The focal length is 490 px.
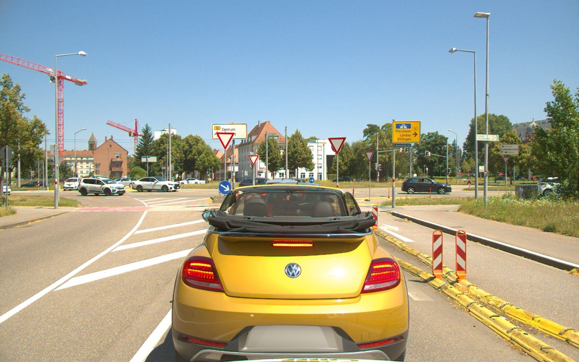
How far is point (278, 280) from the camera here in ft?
10.9

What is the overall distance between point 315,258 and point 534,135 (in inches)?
947

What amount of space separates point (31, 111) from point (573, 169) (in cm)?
3600

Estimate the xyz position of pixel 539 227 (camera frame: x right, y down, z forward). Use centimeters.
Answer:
(695, 134, 1378)

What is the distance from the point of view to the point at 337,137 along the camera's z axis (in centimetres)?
2165

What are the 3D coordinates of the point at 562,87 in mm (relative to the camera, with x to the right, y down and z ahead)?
(12817, -4131, 23252)

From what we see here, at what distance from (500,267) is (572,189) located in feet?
62.4

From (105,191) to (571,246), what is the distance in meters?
40.5

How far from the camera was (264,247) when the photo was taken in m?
3.47

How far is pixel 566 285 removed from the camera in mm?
7220

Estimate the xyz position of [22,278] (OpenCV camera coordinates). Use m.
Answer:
(-4.37, 1.54, 7.84)

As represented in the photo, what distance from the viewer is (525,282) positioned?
24.4 ft

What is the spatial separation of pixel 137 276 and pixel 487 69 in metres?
18.1

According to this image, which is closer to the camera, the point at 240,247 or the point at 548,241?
the point at 240,247

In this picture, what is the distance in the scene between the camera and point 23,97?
36009 mm

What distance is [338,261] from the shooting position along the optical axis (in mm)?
3381

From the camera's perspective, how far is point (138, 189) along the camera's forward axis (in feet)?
166

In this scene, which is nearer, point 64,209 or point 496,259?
point 496,259

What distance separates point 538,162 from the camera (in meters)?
24.3

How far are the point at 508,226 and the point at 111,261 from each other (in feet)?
36.3

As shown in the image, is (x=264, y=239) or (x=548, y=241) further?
(x=548, y=241)

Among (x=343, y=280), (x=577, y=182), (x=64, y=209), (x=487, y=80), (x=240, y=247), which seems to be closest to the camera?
(x=343, y=280)

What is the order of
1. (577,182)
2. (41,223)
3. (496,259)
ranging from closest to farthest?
(496,259) → (41,223) → (577,182)
